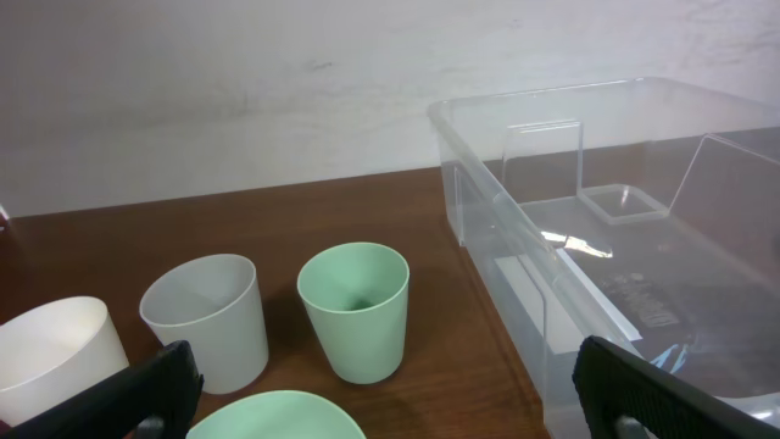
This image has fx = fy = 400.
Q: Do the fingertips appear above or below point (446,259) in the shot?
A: below
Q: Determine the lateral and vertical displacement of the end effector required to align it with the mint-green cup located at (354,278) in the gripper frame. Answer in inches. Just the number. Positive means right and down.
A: (-1.2, 4.2)
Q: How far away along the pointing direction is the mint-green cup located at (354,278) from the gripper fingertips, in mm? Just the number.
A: 192
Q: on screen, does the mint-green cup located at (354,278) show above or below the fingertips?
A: above
